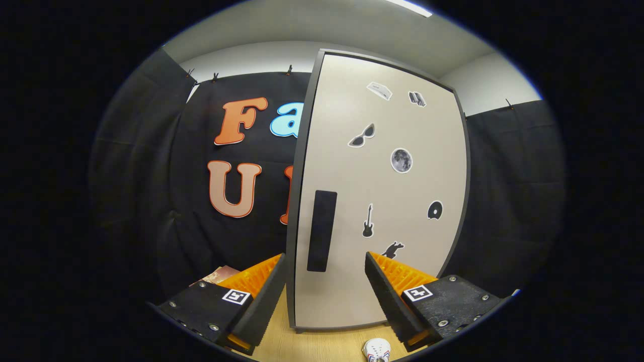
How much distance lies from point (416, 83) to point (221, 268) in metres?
0.900

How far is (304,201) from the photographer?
0.748ft

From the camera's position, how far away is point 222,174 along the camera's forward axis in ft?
2.083

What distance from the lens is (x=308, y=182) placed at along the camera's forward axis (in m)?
0.227

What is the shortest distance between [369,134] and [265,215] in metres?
0.570

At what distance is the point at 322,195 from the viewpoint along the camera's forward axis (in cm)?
22.5

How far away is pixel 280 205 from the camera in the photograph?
649mm

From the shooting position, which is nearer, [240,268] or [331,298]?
[331,298]

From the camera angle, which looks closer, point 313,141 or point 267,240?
point 313,141

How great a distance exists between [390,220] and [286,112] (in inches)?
26.65

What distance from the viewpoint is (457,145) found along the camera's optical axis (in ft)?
0.813

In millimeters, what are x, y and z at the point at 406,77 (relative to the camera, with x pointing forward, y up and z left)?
(238, 264, -167)

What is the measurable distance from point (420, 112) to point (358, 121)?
134 millimetres

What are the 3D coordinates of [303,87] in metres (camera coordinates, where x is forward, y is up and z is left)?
(0.678, 0.575, 0.117)

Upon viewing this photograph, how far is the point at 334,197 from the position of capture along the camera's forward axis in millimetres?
228

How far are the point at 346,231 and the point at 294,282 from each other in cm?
14.1

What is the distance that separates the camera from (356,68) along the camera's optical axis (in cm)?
23.0

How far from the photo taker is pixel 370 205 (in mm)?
237

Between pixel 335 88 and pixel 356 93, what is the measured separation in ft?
0.117

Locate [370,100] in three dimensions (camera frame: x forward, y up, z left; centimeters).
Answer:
(23.3, 16.7, -7.3)
